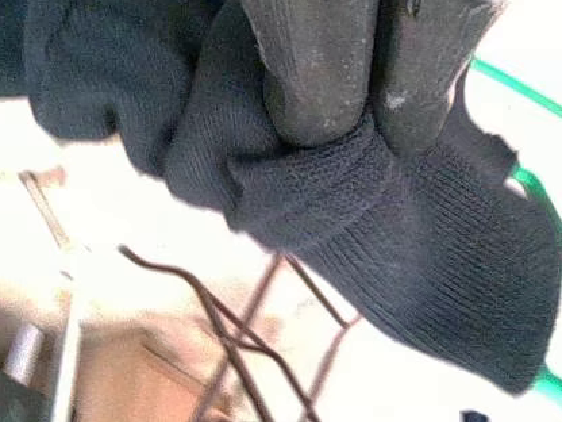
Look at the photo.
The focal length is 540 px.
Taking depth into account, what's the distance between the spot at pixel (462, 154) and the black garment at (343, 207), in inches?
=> ~1.7in
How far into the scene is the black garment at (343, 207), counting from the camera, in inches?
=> ~3.4in
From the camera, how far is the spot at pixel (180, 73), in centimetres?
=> ~9.3cm
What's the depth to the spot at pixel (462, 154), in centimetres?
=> ~11.6cm
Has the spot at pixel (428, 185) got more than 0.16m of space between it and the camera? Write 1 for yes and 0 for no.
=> 0
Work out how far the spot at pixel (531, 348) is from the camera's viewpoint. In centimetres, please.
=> ~10.9cm
